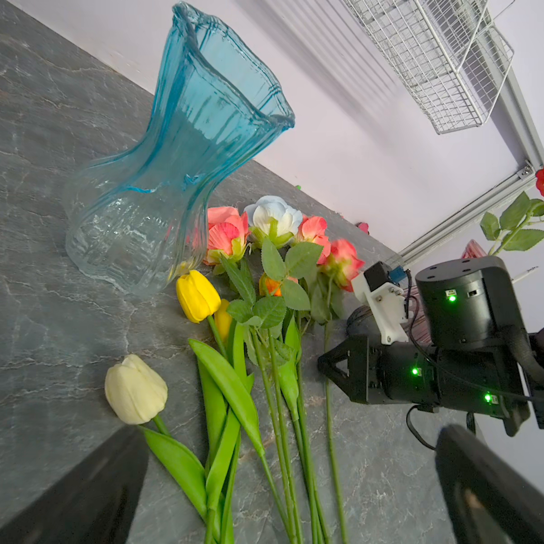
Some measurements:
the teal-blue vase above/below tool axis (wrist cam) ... up by 0.03 metres
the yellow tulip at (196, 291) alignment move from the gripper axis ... left by 0.08 metres and down by 0.05 metres
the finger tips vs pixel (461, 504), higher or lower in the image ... higher
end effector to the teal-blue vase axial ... 0.15 metres
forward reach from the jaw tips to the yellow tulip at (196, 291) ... 0.17 metres
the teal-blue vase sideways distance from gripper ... left by 0.10 metres
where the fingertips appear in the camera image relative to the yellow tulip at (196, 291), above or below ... below
